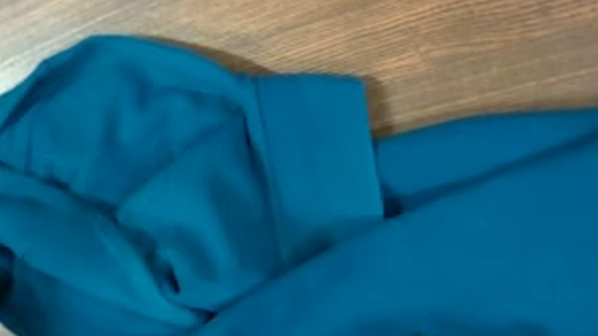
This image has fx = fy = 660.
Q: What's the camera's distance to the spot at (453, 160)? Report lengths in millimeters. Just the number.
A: 401
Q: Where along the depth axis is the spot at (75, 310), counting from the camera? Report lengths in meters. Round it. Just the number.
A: 0.47
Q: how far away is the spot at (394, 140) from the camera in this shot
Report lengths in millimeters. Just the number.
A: 410
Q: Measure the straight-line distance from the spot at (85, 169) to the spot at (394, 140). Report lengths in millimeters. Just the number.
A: 223
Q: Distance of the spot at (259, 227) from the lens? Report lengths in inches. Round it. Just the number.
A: 17
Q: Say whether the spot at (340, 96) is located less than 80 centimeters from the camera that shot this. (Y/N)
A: Y
